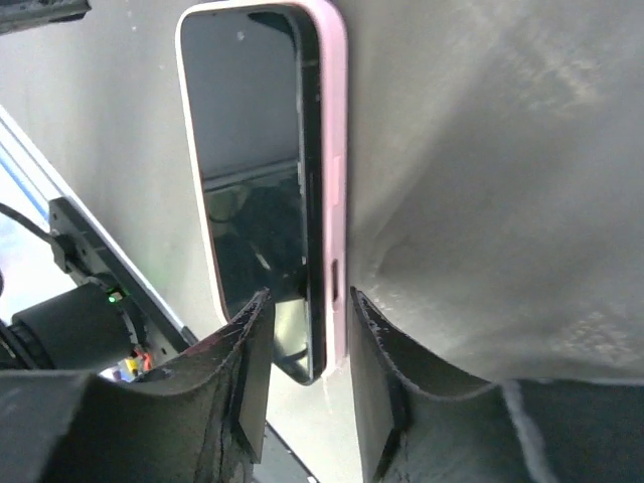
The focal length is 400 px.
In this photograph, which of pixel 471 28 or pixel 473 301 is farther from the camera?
pixel 473 301

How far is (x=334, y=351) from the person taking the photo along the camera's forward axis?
168mm

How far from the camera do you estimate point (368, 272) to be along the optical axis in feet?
0.503

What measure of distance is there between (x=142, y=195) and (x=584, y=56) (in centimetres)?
22.3

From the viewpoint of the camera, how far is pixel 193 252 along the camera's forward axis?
0.224 metres

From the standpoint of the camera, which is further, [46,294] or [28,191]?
[46,294]

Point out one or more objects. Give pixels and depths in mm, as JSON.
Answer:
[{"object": "pink case", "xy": [334, 151], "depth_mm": 133}]

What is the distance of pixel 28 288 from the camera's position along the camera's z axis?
1.538ft

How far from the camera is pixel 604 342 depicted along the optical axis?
11.2 cm

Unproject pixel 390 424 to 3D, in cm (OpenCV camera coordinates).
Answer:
(1.3, 3.3, 7.2)

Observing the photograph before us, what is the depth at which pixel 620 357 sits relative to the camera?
0.363 ft

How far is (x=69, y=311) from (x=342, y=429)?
0.193 metres

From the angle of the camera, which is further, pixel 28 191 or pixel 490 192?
pixel 28 191

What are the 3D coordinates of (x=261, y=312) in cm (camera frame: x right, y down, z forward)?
(-1.8, 2.0, 11.7)

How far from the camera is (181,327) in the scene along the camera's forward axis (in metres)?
0.269

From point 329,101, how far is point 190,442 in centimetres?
10.4

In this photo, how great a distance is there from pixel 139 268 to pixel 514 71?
258 millimetres

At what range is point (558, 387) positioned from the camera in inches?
1.34
